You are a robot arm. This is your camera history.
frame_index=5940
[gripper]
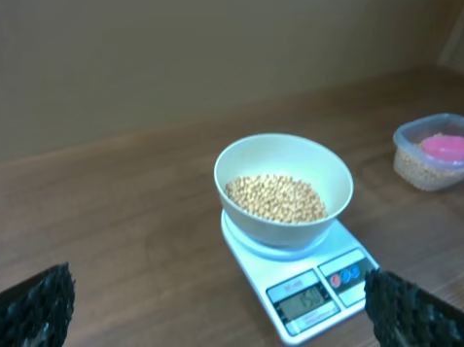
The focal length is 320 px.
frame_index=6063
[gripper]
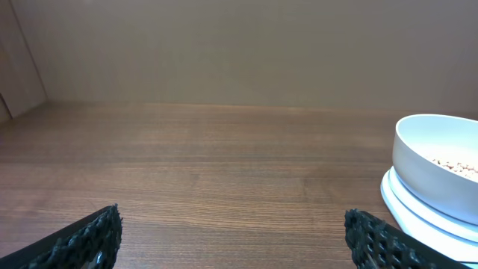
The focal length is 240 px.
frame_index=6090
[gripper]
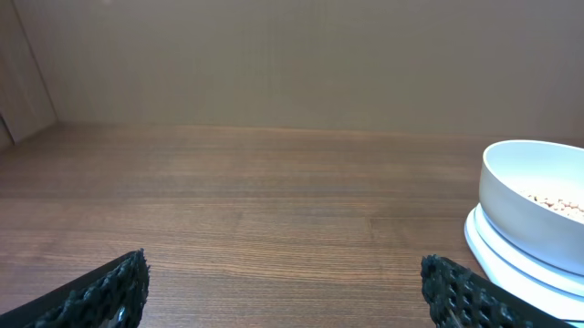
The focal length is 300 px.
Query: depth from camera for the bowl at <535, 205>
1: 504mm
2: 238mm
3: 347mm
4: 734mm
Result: 2
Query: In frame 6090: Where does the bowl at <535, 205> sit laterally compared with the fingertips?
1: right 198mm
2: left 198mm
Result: 1
